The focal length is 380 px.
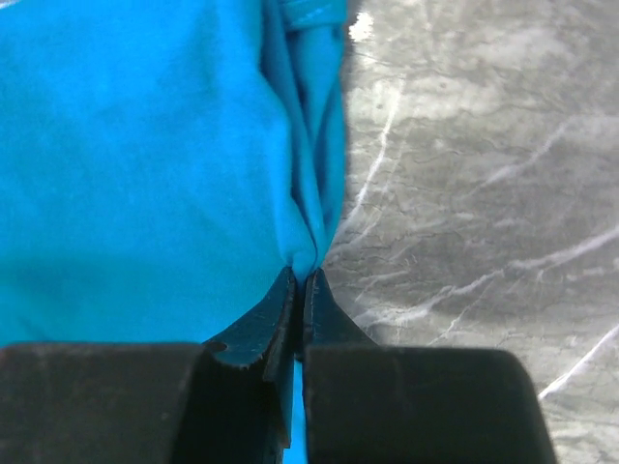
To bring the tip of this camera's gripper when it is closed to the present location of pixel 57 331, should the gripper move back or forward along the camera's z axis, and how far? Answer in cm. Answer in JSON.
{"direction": "forward", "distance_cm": 5.7}

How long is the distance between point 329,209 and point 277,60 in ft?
0.165

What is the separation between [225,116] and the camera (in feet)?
0.421

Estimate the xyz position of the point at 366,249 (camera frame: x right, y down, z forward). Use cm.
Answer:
(1.8, 0.7, 14.1)

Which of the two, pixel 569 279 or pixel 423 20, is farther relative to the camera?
pixel 569 279

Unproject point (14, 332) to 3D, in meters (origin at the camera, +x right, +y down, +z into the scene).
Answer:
(-0.170, 0.057, 0.210)

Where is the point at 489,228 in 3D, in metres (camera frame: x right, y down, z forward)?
(0.057, -0.001, 0.125)

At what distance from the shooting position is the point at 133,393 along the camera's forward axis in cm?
3.1

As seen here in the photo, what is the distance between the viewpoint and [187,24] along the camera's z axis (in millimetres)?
117

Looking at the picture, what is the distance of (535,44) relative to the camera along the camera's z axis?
0.329 feet

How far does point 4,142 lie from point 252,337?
0.148 m

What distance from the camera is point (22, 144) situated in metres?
0.153

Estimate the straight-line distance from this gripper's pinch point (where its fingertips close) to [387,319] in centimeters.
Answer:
3.8

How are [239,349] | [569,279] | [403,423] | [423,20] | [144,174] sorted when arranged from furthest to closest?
[144,174] → [569,279] → [423,20] → [239,349] → [403,423]

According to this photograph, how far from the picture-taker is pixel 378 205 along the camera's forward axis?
13.2 cm

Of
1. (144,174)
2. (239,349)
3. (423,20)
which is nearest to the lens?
(239,349)

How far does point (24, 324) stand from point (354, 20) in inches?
9.01

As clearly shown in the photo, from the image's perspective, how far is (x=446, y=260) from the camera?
13.4 cm

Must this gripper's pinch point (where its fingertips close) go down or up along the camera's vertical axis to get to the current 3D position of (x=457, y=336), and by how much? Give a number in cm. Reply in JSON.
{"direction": "down", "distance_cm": 2.3}

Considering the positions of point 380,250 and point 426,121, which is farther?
point 380,250

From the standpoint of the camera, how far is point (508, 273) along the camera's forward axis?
0.427 ft

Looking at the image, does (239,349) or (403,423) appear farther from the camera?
(239,349)

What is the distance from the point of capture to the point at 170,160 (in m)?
0.141

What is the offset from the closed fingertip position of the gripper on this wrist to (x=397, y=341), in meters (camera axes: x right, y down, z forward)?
(0.038, 0.027, 0.006)

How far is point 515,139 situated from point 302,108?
0.214ft

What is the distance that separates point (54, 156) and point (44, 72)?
0.033 meters

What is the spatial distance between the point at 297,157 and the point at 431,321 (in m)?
0.081
